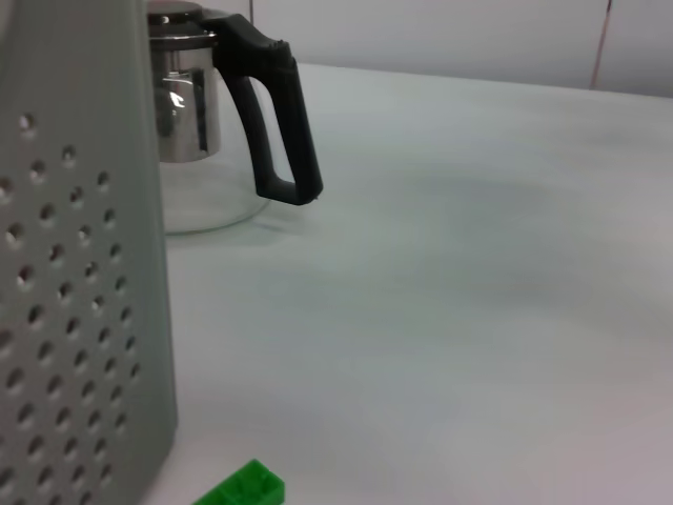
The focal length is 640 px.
Question: Estimate how far from the lens the point at column 138, row 486 is.
Answer: 0.206 m

Question: Quick sanity check: the point at column 169, row 448 more than 0.5 m out from the camera? (yes/no)
Answer: No

Question: Please tell me the depth of the point at column 227, row 384 as seen from the camera.
Answer: 0.277 m

Question: Between the point at column 169, row 405 and the point at column 584, row 360, which is at greater depth?
Answer: The point at column 584, row 360

Question: Does the point at column 435, row 329 sit beyond the 0.57 m mark from the camera? (yes/no)
Answer: No

Question: Is the point at column 23, row 273 more than 0.3 m from where the picture was taken? (yes/no)
Answer: No

